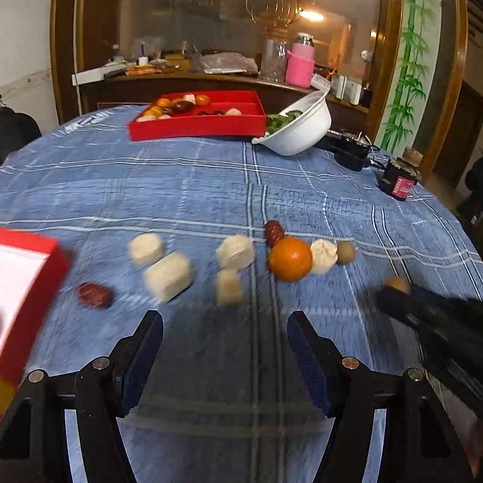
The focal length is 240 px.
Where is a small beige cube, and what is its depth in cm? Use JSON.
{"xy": [166, 278], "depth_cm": 15.1}
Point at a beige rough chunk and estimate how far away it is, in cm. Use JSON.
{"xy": [235, 253], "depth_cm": 17.0}
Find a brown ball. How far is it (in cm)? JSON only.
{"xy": [347, 251], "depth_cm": 18.6}
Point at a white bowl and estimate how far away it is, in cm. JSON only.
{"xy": [306, 129], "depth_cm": 27.6}
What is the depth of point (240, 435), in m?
0.105
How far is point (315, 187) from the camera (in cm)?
28.4
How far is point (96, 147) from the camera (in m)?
0.341
